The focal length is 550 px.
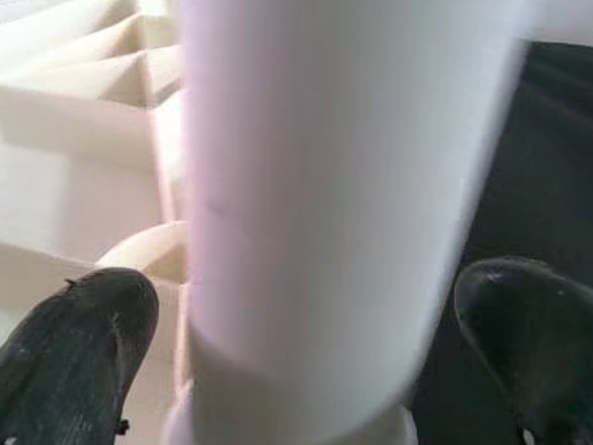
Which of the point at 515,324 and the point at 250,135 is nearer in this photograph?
the point at 250,135

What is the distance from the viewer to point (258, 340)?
7.0 centimetres

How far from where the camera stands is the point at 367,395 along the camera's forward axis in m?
0.075

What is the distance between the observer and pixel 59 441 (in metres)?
0.062

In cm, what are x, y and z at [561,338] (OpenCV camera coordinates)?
(3.6, 1.6, 7.6)

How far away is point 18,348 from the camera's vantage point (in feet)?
0.207

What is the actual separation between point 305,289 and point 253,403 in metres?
0.022

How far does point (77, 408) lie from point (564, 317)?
0.217ft

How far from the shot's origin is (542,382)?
7.7 centimetres

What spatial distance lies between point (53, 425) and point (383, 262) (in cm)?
4.3

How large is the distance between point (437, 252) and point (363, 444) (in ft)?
0.103

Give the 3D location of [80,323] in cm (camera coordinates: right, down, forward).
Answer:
(-2.9, 1.4, 7.1)

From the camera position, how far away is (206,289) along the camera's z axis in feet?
0.237

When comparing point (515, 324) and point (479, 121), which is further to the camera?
point (515, 324)

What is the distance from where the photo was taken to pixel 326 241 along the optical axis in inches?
2.42

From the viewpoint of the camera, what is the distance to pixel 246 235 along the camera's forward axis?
6.4cm

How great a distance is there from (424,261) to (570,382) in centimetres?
2.6

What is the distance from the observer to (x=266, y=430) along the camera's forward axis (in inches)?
3.00

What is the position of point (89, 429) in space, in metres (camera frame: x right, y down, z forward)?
(-0.027, 0.027, 0.068)

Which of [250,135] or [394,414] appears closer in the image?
[250,135]

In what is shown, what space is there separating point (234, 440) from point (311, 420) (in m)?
0.015
